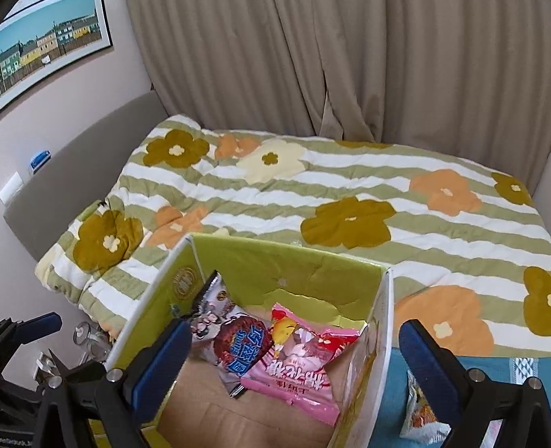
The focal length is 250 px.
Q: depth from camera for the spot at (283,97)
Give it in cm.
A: 114.2
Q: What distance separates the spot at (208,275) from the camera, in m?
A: 0.336
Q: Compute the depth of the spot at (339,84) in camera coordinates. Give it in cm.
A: 93.2
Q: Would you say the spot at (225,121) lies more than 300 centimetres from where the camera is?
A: nope
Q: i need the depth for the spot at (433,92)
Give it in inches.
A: 31.7
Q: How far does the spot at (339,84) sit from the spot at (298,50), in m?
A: 0.242
